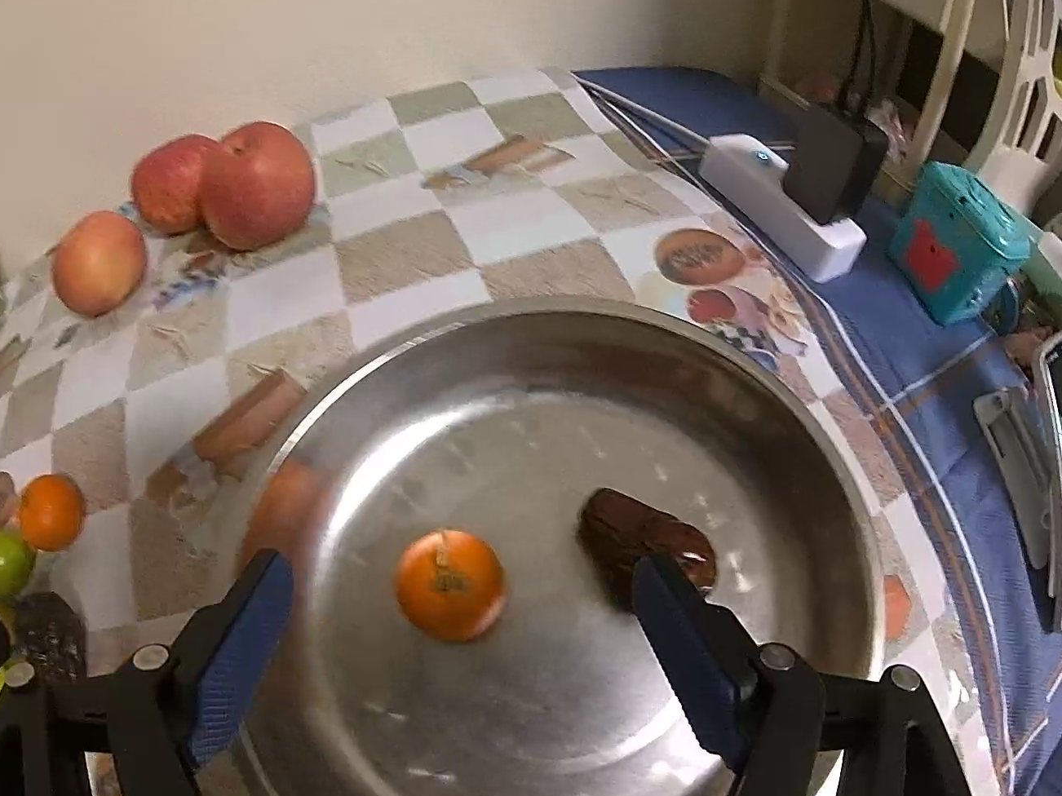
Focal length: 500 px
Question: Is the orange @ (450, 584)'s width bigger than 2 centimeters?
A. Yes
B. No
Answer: A

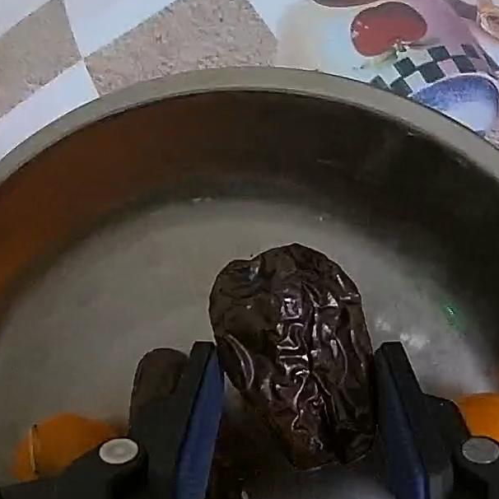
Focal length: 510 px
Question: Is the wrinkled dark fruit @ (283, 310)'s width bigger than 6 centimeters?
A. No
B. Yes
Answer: A

